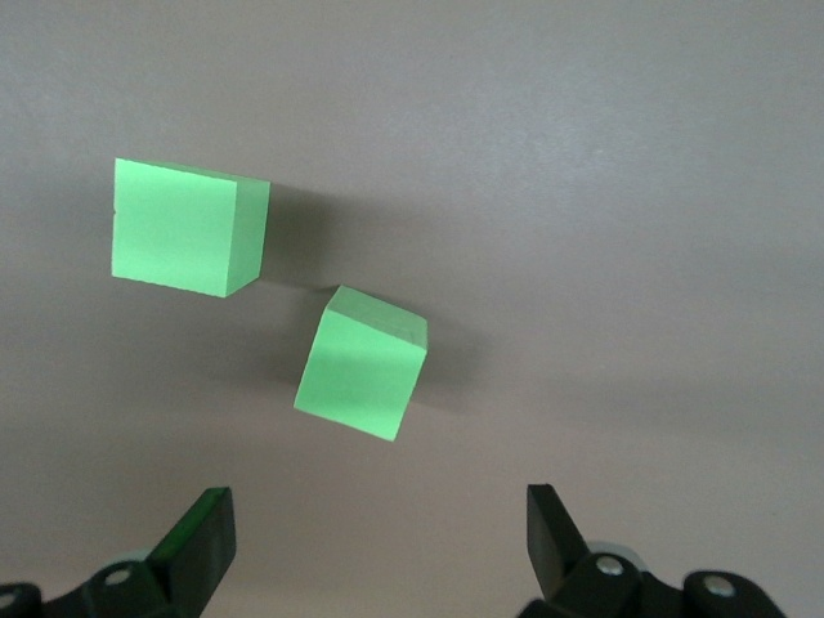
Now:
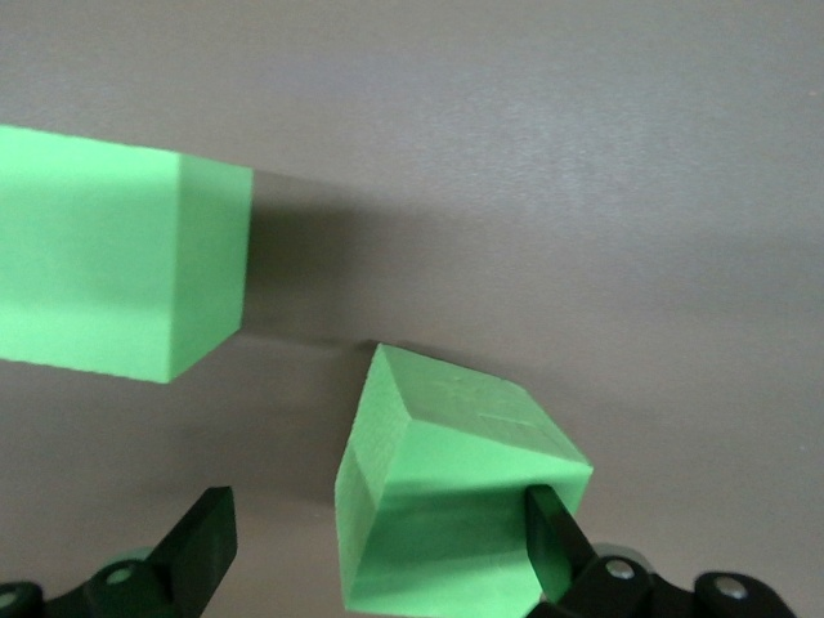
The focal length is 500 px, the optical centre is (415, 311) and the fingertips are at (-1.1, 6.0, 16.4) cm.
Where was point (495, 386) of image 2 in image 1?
[402, 314]
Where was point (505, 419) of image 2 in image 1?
[391, 325]
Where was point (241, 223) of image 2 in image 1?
[262, 214]
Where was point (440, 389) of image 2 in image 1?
[360, 306]
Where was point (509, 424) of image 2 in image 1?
[391, 327]
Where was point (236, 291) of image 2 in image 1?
[258, 253]
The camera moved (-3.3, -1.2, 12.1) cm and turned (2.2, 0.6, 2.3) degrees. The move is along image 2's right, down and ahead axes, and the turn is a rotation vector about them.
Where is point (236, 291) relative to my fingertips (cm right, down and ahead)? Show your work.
Same point in image 1: (258, 253)
Lens distortion: small, but the parallax is too slight for a reliable depth
Depth ≈ 18.0 cm
Right of the camera = (x − centre x) × depth ÷ focal length = (236 − 415) × 18.0 ÷ 500 = -6.4 cm
Down from the camera = (y − centre y) × depth ÷ focal length = (291 − 311) × 18.0 ÷ 500 = -0.7 cm
Offset = (right, down, depth) − fingertips = (-6.4, -0.7, 18.0) − (-1.1, 6.0, 16.4) = (-5.3, -6.7, 1.6) cm
Would closing now pinch that exact spot? no
